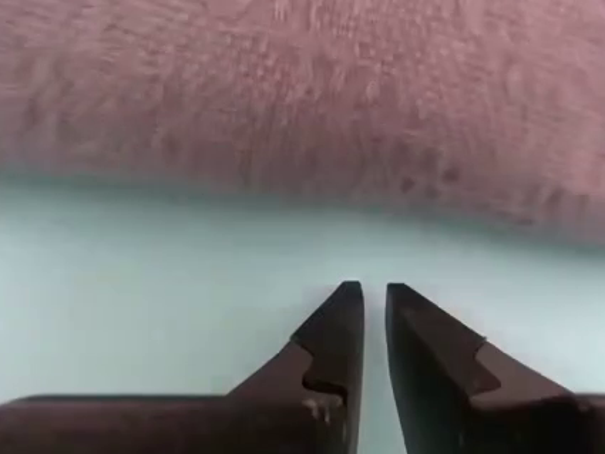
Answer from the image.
1. Is the spot at pixel <190, 387> nearer the camera than the spot at pixel <308, 386>, or is it the reverse?
spot at pixel <308, 386>
2. how far the spot at pixel <319, 312> from the spot at pixel <268, 453>
Measure in inches. Leave out the unit.
2.0
3. Which sits closer to the camera, the spot at pixel <165, 357> or the spot at pixel <392, 323>, in this frame?
spot at pixel <392, 323>
4. Depth estimate for the spot at pixel <560, 342>, please. Measure in inches. Leave out the unit.
4.9
5. In terms of distance to the camera, which is greater: the spot at pixel <319, 312> or the spot at pixel <268, 453>?
spot at pixel <319, 312>
6. How far are the spot at pixel <165, 357> and the spot at pixel <308, 386> from each other (inches)? Leave out the unit.
2.7
